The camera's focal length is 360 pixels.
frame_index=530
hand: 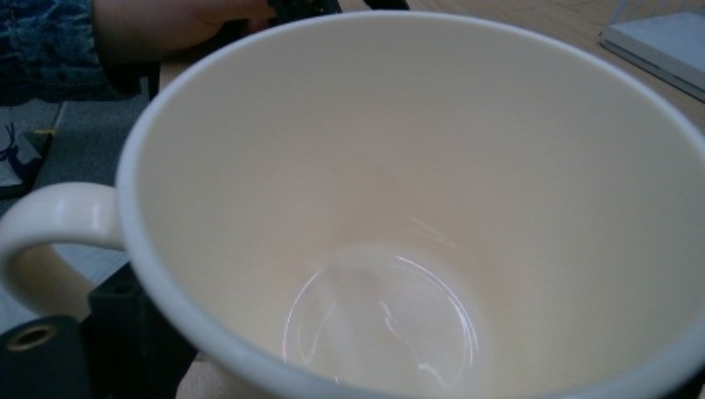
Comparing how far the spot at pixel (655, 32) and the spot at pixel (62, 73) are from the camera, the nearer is the spot at pixel (62, 73).
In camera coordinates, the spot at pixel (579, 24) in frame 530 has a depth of 30 centimeters.
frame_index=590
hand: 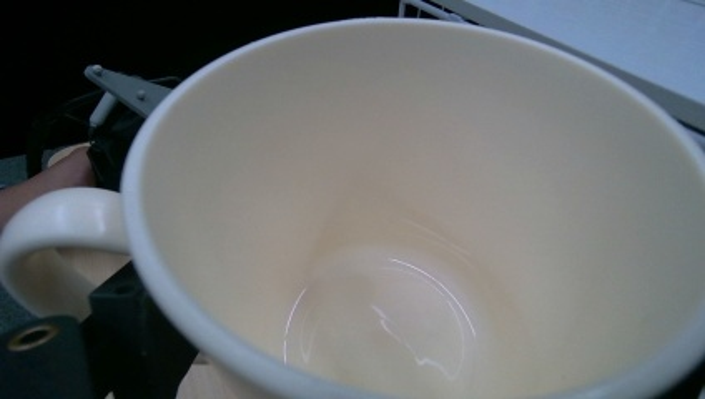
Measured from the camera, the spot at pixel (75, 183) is 29 centimeters away.
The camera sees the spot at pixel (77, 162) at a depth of 28 centimeters.
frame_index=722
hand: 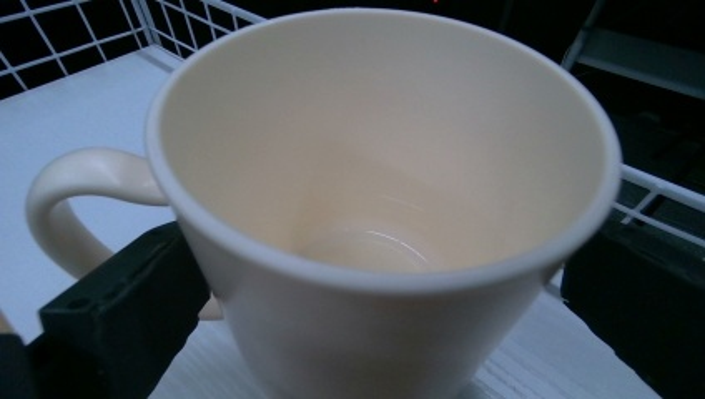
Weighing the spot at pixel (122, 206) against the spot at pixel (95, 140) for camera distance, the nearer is the spot at pixel (122, 206).
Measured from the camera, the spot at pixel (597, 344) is 13 centimeters away.
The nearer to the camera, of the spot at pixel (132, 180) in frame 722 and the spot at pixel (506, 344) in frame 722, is the spot at pixel (132, 180) in frame 722.
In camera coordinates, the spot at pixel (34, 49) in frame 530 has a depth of 21 centimeters.
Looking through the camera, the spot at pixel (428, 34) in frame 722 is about 10 centimeters away.
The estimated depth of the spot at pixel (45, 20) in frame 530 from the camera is 20 centimeters.
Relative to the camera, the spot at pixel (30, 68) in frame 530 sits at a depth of 21 centimeters.
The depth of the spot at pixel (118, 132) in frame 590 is 28 centimeters.
